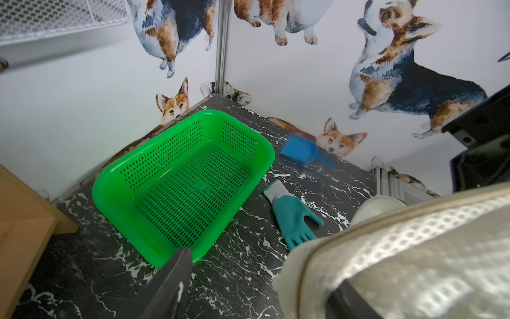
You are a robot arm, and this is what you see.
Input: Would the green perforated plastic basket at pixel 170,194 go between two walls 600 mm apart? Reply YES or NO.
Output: YES.
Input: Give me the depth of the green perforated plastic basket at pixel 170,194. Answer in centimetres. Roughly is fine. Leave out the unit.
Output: 46
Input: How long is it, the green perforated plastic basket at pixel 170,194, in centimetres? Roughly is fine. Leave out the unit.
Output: 38
